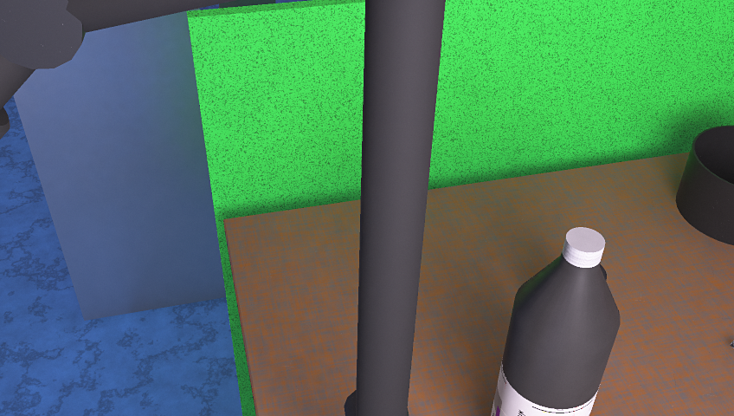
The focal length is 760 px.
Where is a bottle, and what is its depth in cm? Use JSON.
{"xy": [559, 334], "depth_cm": 60.4}
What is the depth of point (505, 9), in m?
1.047
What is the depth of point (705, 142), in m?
1.128
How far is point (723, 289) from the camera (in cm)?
99.1
